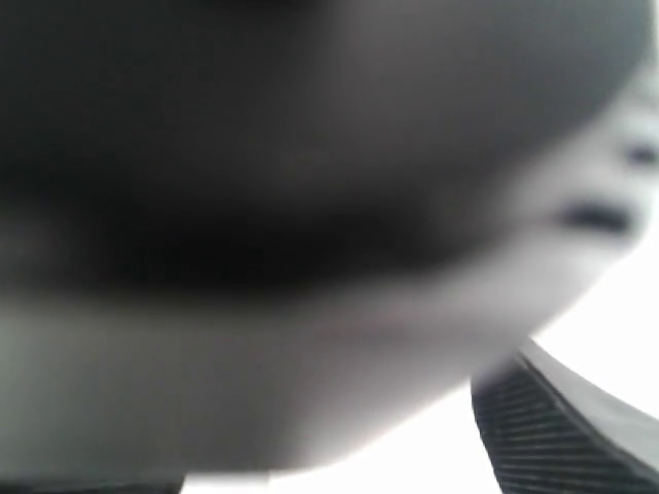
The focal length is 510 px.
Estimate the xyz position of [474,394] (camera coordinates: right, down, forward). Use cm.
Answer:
(3.3, 3.8, 11.4)

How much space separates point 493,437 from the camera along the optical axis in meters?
0.103

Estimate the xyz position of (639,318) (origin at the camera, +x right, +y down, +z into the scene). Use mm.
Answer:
(91, 28, 150)

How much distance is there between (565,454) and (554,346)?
79 mm

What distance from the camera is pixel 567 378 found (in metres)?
0.084

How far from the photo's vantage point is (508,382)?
9.6cm

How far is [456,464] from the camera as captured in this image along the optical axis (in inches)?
5.40

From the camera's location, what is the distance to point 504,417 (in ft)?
0.320

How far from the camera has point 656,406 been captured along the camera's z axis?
144mm

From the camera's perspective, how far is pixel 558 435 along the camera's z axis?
76mm

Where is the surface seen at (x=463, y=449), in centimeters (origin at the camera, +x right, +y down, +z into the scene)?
(3.7, 6.1, 13.8)

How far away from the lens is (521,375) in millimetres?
90

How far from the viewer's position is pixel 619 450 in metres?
0.062
